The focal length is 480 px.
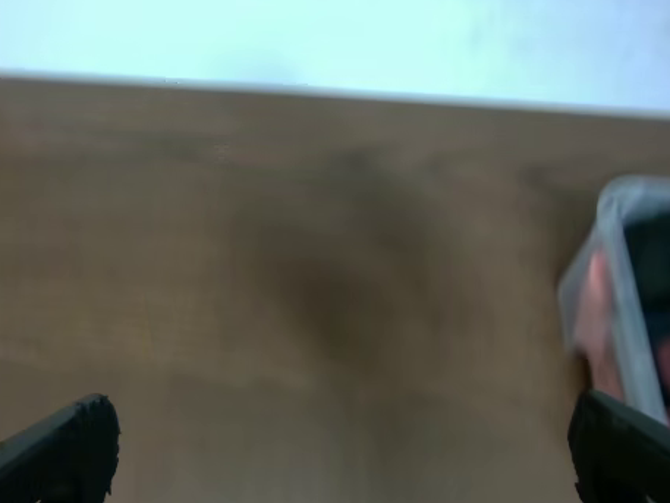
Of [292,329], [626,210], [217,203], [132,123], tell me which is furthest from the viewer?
[132,123]

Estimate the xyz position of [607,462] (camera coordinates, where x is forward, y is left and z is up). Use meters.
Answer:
(0.078, -0.045, -0.035)

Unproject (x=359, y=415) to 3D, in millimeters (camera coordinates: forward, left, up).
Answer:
(406, -21, -140)

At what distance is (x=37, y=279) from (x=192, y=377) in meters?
0.193

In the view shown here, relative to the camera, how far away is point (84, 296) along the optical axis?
0.457m

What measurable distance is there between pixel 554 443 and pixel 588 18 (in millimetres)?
395

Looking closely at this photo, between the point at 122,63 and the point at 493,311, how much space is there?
50.4cm

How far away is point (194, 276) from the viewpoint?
46.7 cm

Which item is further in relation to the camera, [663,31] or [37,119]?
[37,119]

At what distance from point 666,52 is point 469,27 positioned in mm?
202

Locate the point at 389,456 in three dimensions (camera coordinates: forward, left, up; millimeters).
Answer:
(391, -44, -168)

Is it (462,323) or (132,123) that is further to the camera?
(132,123)

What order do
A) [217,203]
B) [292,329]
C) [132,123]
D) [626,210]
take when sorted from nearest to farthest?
[626,210]
[292,329]
[217,203]
[132,123]

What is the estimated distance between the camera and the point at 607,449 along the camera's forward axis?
78 millimetres

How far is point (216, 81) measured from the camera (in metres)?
0.576

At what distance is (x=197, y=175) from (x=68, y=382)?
24.1 cm

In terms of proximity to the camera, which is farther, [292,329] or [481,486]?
[292,329]

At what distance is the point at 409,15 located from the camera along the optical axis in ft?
1.547

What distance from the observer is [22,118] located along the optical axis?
1.852ft

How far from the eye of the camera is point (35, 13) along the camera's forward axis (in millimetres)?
509

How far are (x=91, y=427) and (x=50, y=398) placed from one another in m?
0.392

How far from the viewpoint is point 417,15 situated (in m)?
0.471

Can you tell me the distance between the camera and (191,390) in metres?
0.416
